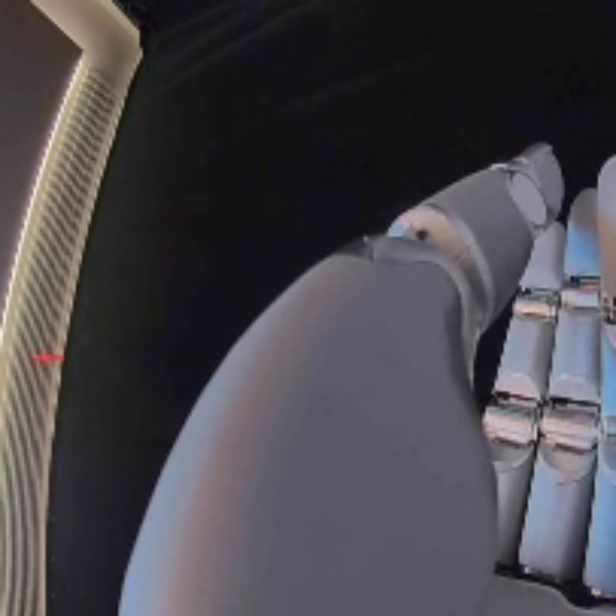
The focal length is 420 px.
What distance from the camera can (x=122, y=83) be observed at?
1722mm

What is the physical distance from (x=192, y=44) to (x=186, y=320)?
2.926ft

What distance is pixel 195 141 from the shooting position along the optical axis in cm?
121.8

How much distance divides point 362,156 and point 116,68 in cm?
147.9

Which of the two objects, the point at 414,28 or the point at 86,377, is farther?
the point at 86,377

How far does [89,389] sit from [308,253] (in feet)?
2.851

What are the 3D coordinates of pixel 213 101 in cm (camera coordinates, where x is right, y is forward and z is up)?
(-30.4, 121.9, 49.2)

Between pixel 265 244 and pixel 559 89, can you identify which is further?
pixel 265 244

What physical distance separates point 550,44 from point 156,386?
3.559ft

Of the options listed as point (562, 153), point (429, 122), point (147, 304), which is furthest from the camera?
point (147, 304)

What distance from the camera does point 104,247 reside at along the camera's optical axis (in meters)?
1.409

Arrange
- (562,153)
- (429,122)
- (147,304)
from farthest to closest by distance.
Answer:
(147,304), (429,122), (562,153)

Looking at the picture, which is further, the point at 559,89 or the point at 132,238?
the point at 132,238

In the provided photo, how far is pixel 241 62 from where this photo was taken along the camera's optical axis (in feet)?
3.902

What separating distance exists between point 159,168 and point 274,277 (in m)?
0.672

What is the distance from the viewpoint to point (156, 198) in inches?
49.81

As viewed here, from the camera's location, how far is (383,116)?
81.5 centimetres

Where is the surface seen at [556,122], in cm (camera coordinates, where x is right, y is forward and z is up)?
(40.8, 59.1, 26.6)

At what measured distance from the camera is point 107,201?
1492 millimetres

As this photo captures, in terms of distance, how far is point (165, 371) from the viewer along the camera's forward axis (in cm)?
103.8

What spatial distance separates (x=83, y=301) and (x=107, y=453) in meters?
0.487

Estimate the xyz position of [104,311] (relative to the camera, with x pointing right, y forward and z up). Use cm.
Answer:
(-66.3, 130.1, -0.2)

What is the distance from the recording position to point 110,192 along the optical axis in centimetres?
149.4
